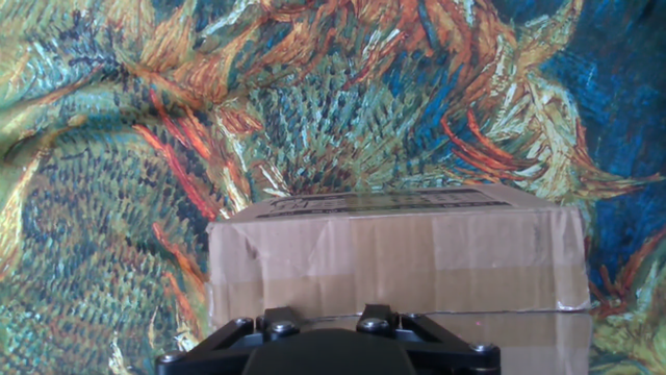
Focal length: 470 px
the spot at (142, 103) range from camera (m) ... 0.37
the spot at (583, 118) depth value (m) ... 0.37
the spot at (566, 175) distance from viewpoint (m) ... 0.37
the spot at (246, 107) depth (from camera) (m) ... 0.38
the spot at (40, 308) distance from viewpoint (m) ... 0.39
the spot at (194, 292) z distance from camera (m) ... 0.39
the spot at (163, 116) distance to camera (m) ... 0.38
